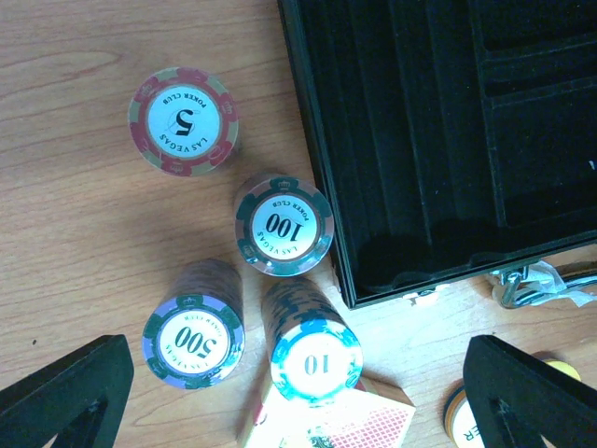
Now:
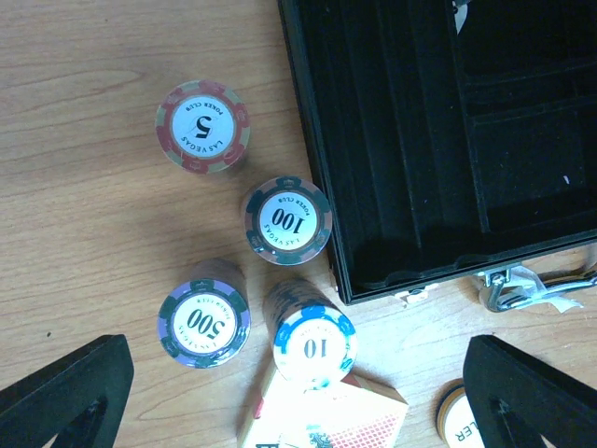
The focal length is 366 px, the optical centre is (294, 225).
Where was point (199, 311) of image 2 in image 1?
[187, 329]
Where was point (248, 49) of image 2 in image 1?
[238, 23]
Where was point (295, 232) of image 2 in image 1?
[292, 240]
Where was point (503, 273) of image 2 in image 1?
[519, 271]
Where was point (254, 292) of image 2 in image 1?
[251, 293]
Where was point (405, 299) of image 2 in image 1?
[413, 300]
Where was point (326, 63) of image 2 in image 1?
[327, 39]
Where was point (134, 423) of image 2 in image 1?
[130, 429]
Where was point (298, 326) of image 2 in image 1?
[297, 341]
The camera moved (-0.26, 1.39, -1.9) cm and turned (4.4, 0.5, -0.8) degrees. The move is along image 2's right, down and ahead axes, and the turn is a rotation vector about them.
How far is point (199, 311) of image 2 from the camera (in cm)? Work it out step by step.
Same point in image 1: (187, 329)
Lens distortion: small
Without the rotation = (187, 329) rotated by (-4.4, -0.5, 0.8) degrees = (179, 359)
Parallax in y = 359 - 311 = 48 px
Pixels from centre = 359 - 225 = 134 px
Depth = (focal length × move down - pixels from centre × move ahead) / parallax = (366 × 1.39 - 134 × (-1.9)) / 48 = (508.74 - (-254.6)) / 48 = 763.34 / 48 = 15.9 cm
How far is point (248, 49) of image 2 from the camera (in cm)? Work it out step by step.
Same point in image 1: (238, 23)
Lens distortion: small
Without the rotation = (238, 23) rotated by (-4.4, -0.5, 0.8) degrees = (239, 57)
Parallax in x = 239 - 248 = -9 px, too small to triangulate
Depth by eye ≈ 22.3 cm
